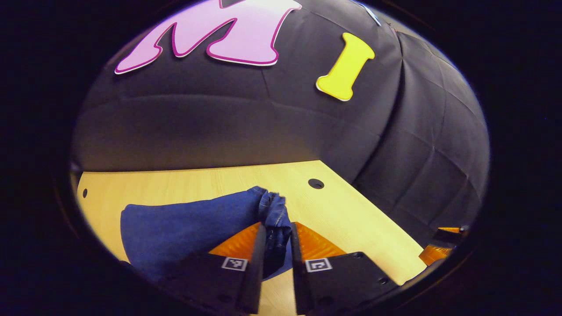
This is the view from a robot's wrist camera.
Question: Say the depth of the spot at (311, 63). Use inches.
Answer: approximately 10.2 in

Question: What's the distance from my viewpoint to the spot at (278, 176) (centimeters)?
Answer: approximately 42.4 cm

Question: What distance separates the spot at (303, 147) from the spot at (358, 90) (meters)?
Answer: approximately 0.313 m

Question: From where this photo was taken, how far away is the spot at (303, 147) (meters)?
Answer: approximately 0.459 m

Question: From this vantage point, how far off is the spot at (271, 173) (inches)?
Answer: approximately 16.8 in

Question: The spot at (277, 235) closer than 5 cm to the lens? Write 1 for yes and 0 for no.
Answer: 0

